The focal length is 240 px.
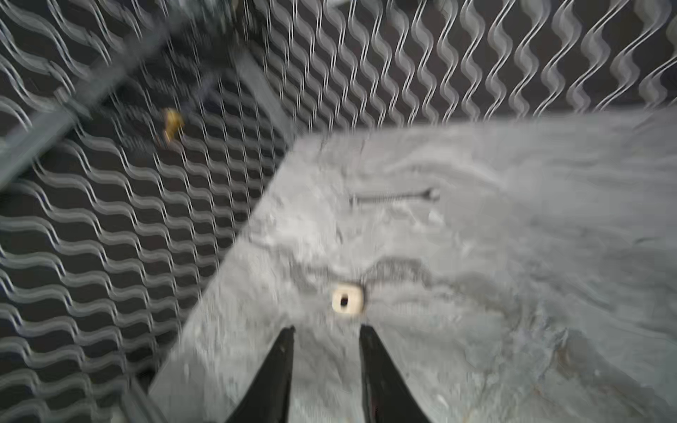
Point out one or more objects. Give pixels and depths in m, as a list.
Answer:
- cream case [346,301]: 0.391 m

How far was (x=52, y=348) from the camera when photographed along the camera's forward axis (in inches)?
16.44

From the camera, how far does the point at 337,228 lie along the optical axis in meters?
0.50

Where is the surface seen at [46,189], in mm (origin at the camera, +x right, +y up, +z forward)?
(-468, 24, 394)

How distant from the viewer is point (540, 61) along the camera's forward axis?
0.40 metres

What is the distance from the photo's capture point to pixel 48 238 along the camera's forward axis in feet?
1.32

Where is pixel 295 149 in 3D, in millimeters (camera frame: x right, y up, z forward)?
(-97, 165, 742)

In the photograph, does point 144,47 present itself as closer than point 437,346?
No

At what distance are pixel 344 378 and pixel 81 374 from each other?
1.682ft

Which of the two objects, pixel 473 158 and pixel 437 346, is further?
pixel 473 158

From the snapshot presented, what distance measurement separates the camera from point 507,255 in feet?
1.11

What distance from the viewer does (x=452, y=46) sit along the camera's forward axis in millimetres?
442

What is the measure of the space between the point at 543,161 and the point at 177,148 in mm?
728

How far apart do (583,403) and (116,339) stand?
29.45 inches

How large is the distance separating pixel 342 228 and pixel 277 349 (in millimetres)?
419

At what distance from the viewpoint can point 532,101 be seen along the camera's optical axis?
0.45 metres

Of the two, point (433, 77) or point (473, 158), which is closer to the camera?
point (473, 158)

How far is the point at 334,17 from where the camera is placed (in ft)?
1.61
